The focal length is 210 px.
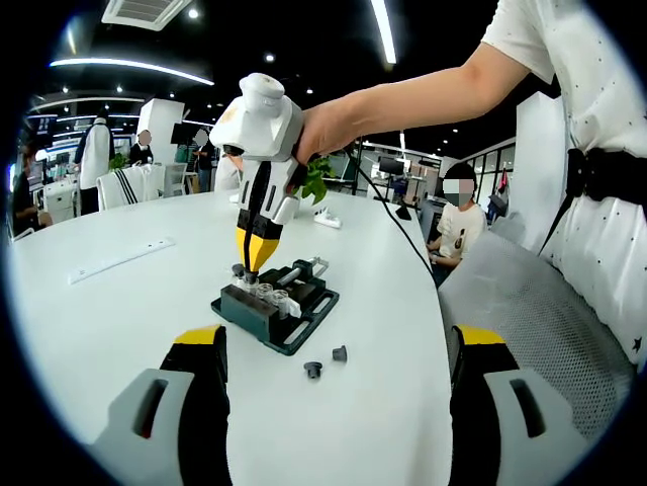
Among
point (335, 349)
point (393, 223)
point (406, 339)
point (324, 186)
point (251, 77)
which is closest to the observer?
point (251, 77)

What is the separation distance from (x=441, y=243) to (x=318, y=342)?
1.185 meters

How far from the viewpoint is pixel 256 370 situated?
0.582ft

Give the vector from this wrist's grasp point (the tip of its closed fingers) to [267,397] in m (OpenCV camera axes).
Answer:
(-0.065, 0.088, 0.033)

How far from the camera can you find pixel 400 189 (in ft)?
14.099

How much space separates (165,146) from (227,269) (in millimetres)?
5879

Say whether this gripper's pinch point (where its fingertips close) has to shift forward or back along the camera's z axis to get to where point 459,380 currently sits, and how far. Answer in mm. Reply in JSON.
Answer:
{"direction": "back", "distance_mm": 53}

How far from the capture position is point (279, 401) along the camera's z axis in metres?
0.148

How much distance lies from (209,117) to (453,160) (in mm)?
6895

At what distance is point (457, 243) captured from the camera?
1.067m

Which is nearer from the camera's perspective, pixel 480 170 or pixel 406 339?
pixel 406 339

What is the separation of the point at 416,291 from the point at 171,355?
1.349 feet

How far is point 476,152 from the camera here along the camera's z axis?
4.113 metres

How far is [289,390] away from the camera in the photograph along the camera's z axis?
0.162 meters

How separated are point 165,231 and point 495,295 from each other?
0.756 m

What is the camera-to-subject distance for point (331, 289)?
36.2 cm

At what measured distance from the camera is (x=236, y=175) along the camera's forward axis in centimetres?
144.8

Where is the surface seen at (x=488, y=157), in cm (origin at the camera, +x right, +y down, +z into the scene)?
(349.1, -181.6, 364.2)

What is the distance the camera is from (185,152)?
9.038ft

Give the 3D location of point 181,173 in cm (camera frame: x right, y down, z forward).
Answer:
(-224.2, -94.1, 243.9)

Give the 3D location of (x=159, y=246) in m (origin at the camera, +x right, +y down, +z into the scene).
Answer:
(-0.405, 0.020, 0.371)

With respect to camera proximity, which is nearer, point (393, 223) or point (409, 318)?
point (409, 318)

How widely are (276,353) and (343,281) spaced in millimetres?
209

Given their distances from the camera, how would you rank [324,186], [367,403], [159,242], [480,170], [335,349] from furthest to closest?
[480,170], [324,186], [159,242], [335,349], [367,403]

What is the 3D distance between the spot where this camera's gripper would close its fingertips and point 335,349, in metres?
0.120

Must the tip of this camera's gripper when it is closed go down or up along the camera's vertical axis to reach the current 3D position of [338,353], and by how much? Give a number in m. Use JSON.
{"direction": "down", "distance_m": 0.069}
